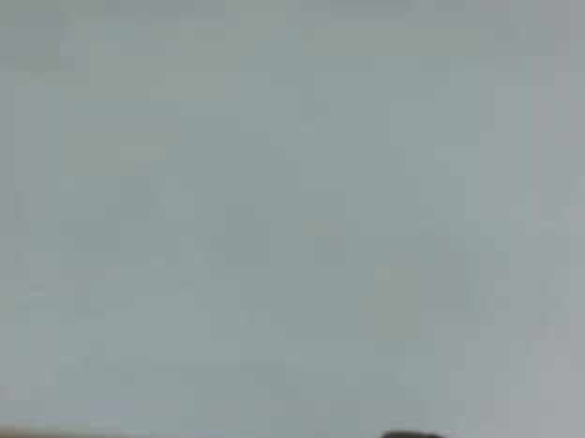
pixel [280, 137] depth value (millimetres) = 484
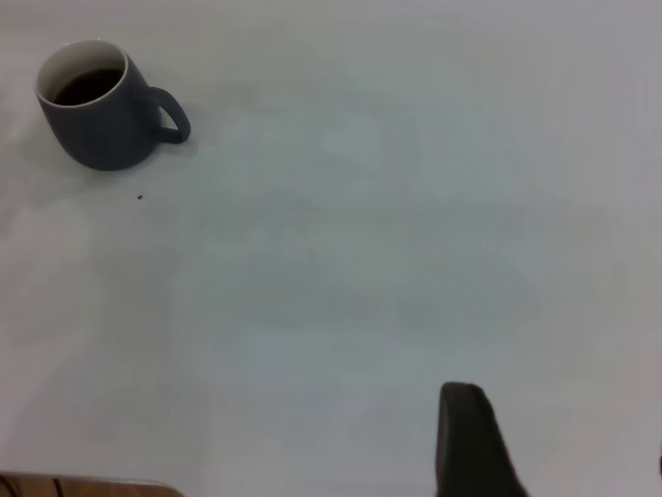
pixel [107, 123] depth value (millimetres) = 542
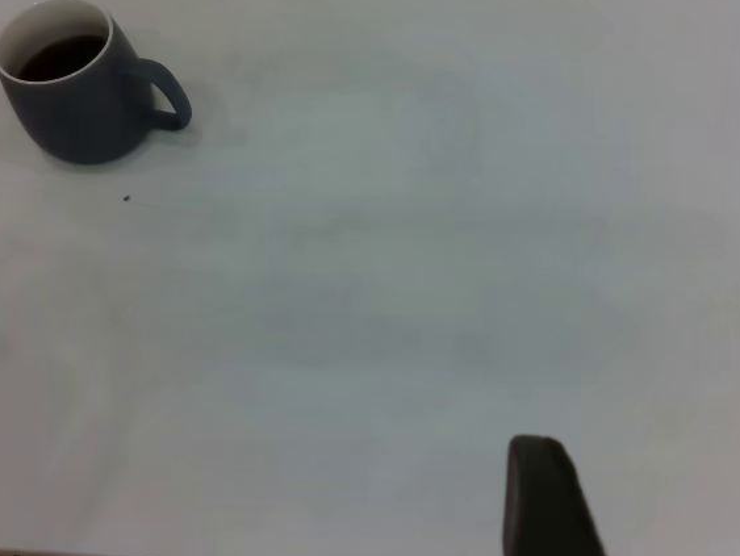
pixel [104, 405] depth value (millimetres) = 501
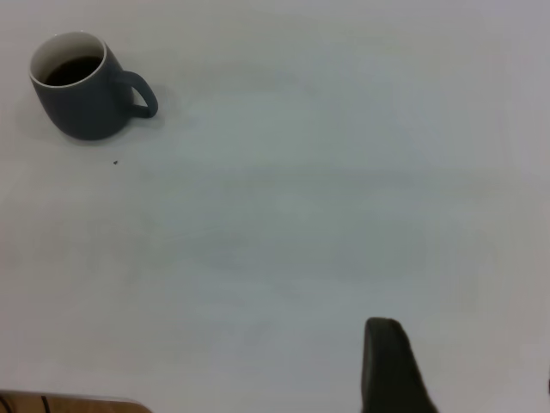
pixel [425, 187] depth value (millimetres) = 556
